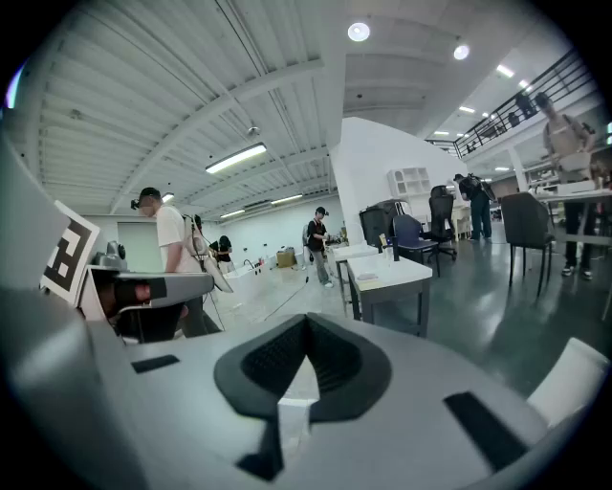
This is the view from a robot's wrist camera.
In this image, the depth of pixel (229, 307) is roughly 2401 mm.
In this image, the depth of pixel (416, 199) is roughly 2705 mm.
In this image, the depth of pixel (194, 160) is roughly 2078 mm.
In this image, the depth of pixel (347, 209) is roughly 2374 mm.
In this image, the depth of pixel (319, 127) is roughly 2136 mm.
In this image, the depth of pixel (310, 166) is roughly 3507 mm.
